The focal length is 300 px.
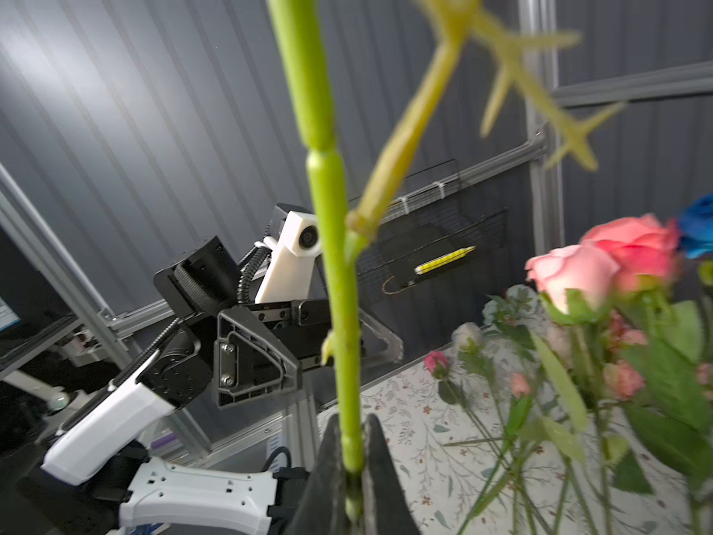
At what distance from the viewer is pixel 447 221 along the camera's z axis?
70.9 cm

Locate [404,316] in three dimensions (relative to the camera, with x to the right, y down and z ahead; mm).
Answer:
(124, 120, 792)

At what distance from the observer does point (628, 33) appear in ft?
1.596

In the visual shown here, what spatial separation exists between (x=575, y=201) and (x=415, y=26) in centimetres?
51.6

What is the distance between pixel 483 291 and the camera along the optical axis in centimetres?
82.7

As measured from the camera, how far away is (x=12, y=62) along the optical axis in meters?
0.453

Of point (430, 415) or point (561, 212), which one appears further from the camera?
point (561, 212)

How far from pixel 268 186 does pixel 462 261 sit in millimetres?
410

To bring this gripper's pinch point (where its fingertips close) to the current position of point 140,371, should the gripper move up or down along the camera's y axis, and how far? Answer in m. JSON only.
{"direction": "down", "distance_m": 0.054}

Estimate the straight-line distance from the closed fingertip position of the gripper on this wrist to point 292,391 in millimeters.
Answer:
92

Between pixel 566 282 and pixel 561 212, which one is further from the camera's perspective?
pixel 561 212

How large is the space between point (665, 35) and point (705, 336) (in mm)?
489

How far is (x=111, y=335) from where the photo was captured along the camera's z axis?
60.0cm

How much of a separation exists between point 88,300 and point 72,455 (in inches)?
13.43

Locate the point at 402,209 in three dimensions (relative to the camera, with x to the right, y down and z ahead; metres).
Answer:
(0.100, -0.120, 0.659)

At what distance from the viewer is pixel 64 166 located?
51.0 cm

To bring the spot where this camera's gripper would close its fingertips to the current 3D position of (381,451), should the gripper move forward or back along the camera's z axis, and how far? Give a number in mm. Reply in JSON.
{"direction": "back", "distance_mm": 20}

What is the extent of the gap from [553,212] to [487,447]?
552mm

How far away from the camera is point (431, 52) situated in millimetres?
588

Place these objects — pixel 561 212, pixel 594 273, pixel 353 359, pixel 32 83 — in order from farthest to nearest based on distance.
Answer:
pixel 561 212, pixel 32 83, pixel 594 273, pixel 353 359

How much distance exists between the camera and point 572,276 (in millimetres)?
222

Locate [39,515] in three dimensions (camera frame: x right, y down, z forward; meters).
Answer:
(-0.368, 0.270, 0.352)

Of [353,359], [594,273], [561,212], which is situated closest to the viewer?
[353,359]

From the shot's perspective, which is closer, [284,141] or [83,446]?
[83,446]

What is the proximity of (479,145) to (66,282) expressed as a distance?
2.851ft

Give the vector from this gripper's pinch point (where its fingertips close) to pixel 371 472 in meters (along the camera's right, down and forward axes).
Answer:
(0.005, -0.005, -0.026)

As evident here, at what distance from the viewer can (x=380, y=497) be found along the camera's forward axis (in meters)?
0.063
